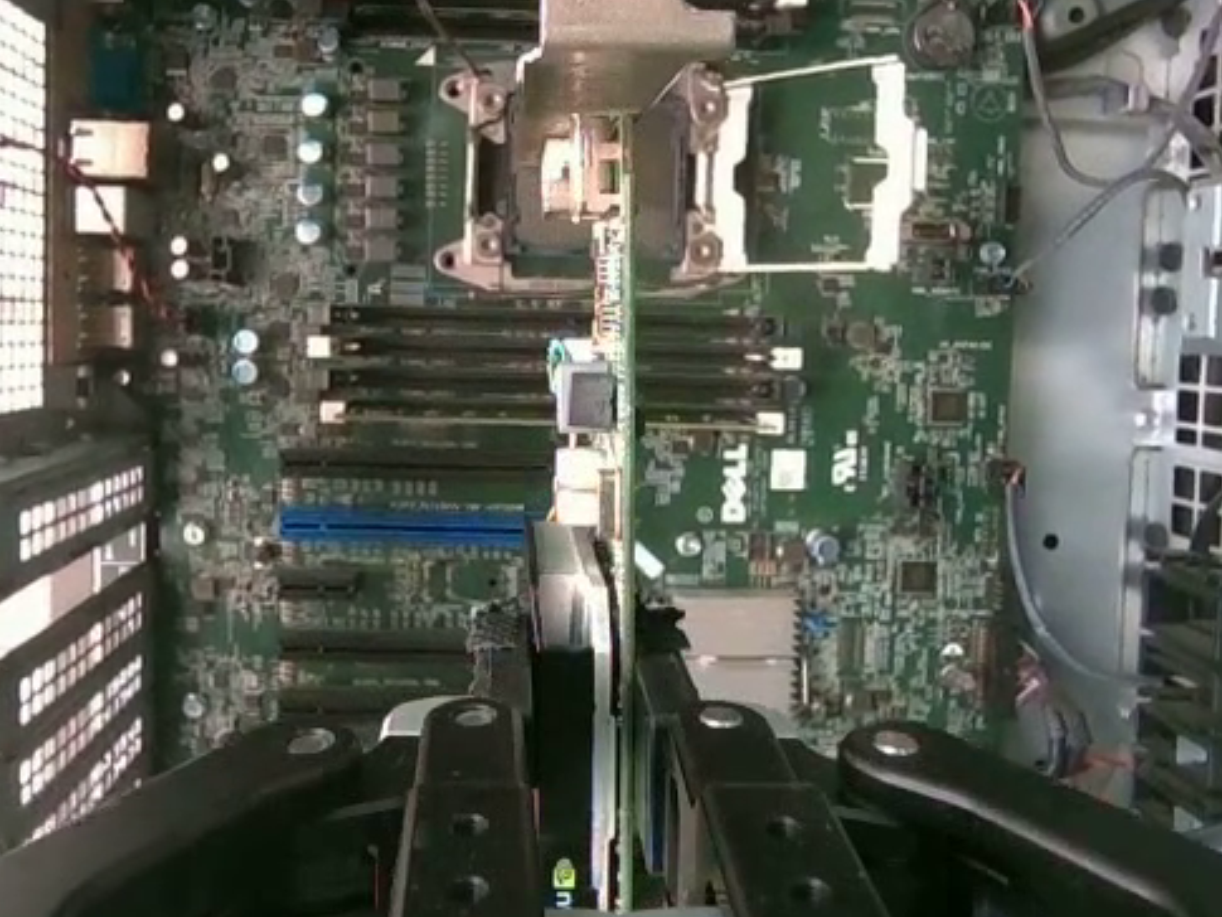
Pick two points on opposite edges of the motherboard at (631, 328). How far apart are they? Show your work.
Actual size ≈ 28.4 cm
Endpoints: (154, 328), (1009, 328)
Apparent size = 1009 - 154 = 855 px
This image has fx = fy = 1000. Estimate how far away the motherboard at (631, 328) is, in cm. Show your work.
Distance = focal length * actual size / apparent size = 1000 * 28.4 / 855 = 33.2 cm
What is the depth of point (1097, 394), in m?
0.350
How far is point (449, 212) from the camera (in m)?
0.327
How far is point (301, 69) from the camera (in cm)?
32.4
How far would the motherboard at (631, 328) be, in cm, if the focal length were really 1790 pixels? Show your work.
Distance = focal length * actual size / apparent size = 1790 * 28.4 / 855 = 59.5 cm
